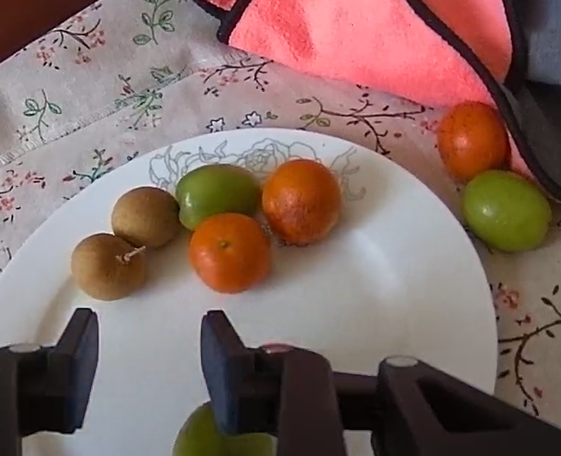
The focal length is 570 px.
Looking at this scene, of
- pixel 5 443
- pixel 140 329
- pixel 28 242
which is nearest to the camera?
pixel 5 443

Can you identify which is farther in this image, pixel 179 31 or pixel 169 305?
pixel 179 31

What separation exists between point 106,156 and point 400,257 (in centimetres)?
16.7

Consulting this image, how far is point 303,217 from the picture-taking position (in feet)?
0.689

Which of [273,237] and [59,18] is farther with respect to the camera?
[59,18]

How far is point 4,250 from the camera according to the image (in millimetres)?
269

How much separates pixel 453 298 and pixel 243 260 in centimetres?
7.7

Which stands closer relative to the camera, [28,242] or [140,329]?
[140,329]

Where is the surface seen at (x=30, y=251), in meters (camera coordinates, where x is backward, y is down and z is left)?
(-0.243, 0.012, 0.112)

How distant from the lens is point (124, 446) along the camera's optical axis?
0.191 m

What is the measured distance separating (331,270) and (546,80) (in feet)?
0.409

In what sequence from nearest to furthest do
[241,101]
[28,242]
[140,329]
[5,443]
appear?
1. [5,443]
2. [140,329]
3. [28,242]
4. [241,101]

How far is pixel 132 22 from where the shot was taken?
309mm

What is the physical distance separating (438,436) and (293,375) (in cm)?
2.9

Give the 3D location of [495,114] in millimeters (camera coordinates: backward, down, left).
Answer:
(-215, -43, -87)

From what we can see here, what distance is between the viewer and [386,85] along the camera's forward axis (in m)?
0.259

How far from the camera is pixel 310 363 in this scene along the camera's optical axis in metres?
0.097

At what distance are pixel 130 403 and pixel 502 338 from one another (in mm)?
135

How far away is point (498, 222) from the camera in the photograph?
0.200 m

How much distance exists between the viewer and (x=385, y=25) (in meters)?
0.249

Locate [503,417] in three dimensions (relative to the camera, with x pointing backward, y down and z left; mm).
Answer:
(-77, 27, -34)

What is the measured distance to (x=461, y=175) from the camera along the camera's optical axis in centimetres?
22.1

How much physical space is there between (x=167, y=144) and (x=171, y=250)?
7.3 cm
